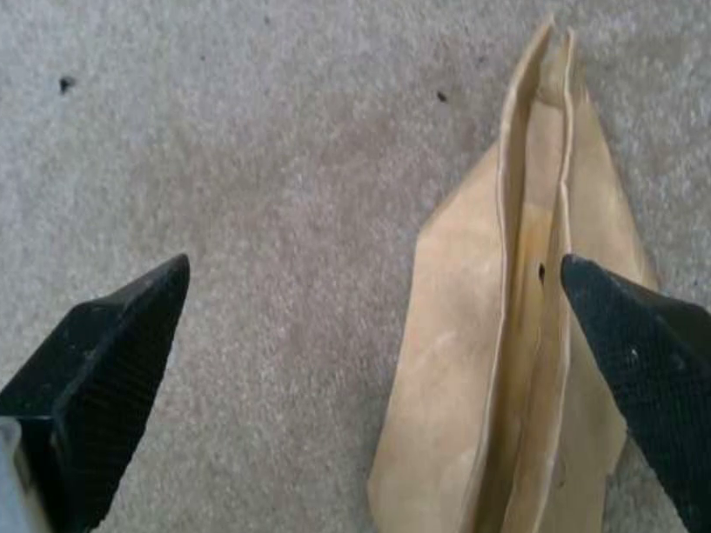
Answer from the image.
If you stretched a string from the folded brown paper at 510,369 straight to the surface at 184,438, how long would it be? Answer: It comes to 0.165 meters.
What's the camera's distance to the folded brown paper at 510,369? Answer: Looks like 0.184 meters.
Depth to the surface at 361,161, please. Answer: Looks like 0.231 meters.
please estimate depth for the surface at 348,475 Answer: Depth: 0.203 meters.
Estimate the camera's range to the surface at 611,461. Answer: The surface at 611,461 sits about 0.186 meters away.
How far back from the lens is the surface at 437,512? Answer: It's roughly 0.187 meters from the lens.
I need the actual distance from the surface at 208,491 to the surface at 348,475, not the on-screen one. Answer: It's about 0.074 meters.
